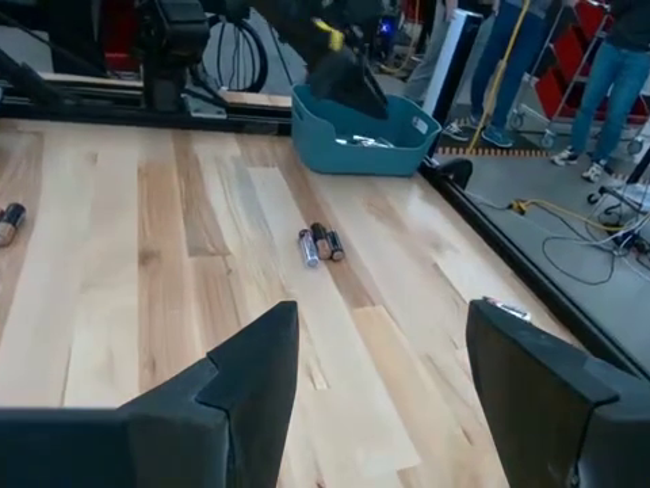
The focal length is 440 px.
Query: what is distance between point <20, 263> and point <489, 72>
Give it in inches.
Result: 141.5
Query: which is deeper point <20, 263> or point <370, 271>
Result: point <370, 271>
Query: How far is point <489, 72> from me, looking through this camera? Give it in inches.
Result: 131.2
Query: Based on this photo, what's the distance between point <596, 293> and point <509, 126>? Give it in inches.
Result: 87.2
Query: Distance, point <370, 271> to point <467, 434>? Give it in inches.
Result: 7.2
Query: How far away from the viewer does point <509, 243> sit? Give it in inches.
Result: 20.8
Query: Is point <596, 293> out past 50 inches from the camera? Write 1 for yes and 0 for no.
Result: 1
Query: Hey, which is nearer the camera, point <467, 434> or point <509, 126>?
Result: point <467, 434>
